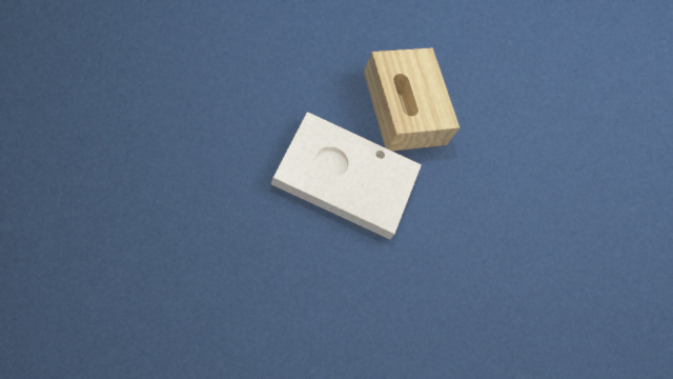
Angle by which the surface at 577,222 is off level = 0°
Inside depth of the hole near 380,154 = 9 mm
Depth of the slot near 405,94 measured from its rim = 29 mm
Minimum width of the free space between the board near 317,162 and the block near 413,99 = 7 mm
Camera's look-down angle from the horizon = 62°
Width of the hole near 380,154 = 11 mm
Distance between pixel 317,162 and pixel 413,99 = 136 mm
